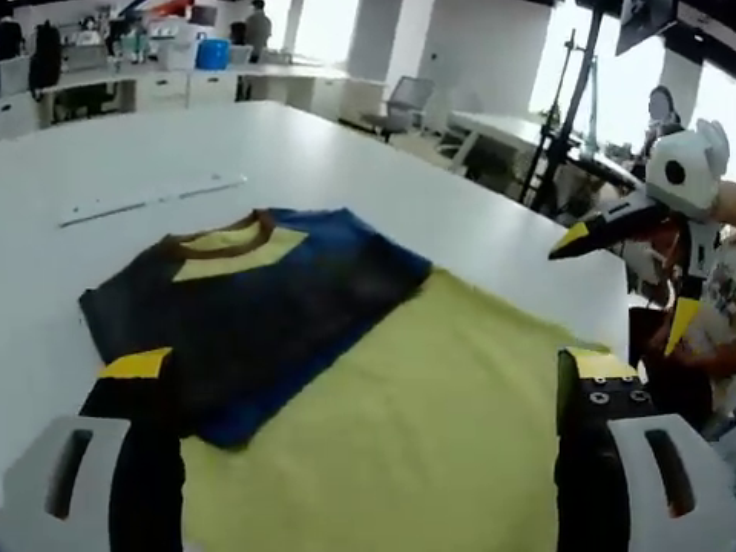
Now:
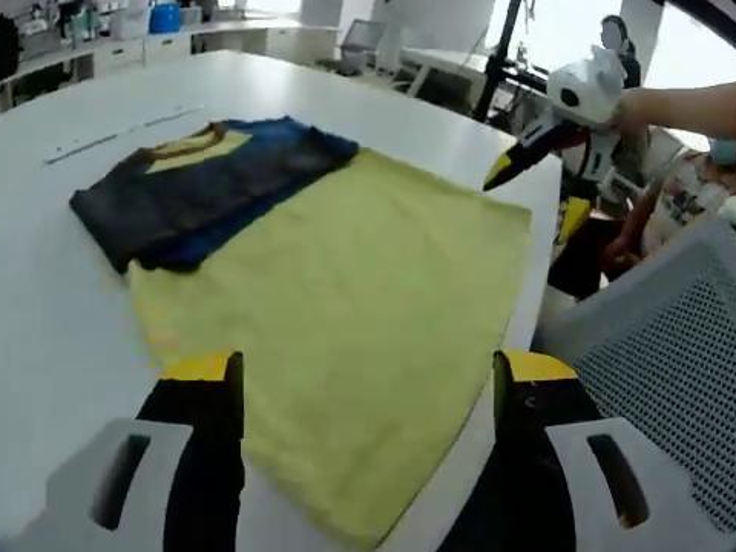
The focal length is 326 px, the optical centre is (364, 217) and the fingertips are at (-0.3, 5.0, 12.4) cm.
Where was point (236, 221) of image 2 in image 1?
[292, 379]
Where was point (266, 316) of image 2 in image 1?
[337, 527]
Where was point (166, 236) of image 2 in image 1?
[203, 400]
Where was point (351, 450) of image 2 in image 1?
out of view
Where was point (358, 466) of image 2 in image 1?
out of view
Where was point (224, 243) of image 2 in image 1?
[278, 409]
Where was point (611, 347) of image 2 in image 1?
out of view
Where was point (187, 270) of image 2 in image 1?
[233, 447]
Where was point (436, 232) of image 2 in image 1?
[520, 390]
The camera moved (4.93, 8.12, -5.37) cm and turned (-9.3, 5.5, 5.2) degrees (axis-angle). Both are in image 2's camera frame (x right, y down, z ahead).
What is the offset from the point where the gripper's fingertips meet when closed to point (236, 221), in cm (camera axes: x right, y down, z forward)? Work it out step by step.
Same point in image 1: (292, 379)
Lens distortion: too large to triangulate
Estimated depth ~ 26.6 cm
Right of the camera ~ -11.1 cm
Down from the camera ~ 0.4 cm
Offset = (right, down, depth) - fingertips = (-11.1, 0.4, 26.6) - (-0.3, 5.0, 12.4) = (-10.8, -4.6, 14.2) cm
Would closing now pinch that exact spot? no
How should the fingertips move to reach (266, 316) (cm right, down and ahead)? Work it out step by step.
Same point in image 1: (337, 527)
Lens distortion: too large to triangulate
Estimated depth ~ 19.8 cm
Right of the camera ~ -6.4 cm
Down from the camera ~ 6.5 cm
Offset = (right, down, depth) - fingertips = (-6.4, 6.5, 19.8) - (-0.3, 5.0, 12.4) = (-6.1, 1.5, 7.4) cm
Would closing now pinch that exact spot? no
